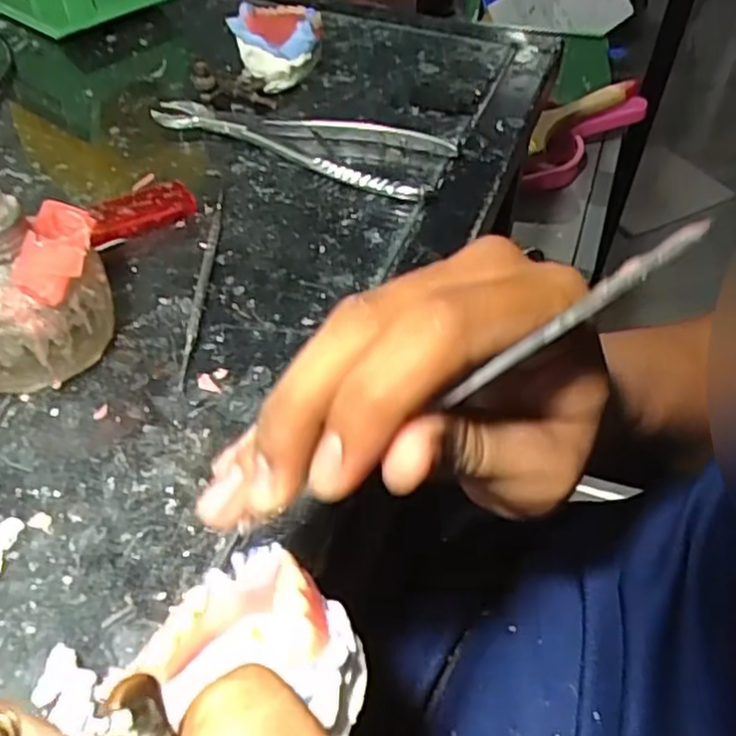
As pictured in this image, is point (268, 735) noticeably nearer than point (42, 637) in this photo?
Yes

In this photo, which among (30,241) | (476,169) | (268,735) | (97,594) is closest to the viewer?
(268,735)

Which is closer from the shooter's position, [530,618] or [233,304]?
[530,618]

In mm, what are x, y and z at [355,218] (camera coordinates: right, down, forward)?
(-7, -84, 396)

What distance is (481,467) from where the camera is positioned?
193 mm

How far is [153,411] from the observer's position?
0.993 ft

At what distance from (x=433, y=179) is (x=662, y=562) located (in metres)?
0.267

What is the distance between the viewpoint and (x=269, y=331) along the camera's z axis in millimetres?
337

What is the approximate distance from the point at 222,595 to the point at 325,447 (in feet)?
0.223

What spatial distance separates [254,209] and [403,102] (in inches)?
6.03

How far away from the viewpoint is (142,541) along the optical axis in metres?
0.263

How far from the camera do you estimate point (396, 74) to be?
51.4 centimetres

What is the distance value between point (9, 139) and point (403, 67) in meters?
0.274

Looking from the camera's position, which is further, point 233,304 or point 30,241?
point 233,304

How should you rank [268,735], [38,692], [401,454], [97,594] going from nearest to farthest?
[268,735]
[401,454]
[38,692]
[97,594]

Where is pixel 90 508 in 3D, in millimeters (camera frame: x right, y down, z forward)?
(-106, 54, 270)

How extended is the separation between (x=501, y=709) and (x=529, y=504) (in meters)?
0.088

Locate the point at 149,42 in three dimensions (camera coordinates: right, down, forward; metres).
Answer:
(-0.167, -0.250, 0.542)

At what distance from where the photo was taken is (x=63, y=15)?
20.15 inches

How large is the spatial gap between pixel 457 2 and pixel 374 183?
790 mm

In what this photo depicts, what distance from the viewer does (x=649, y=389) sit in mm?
280

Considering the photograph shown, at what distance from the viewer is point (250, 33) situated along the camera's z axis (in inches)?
18.50

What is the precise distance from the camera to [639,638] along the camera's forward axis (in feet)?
0.755
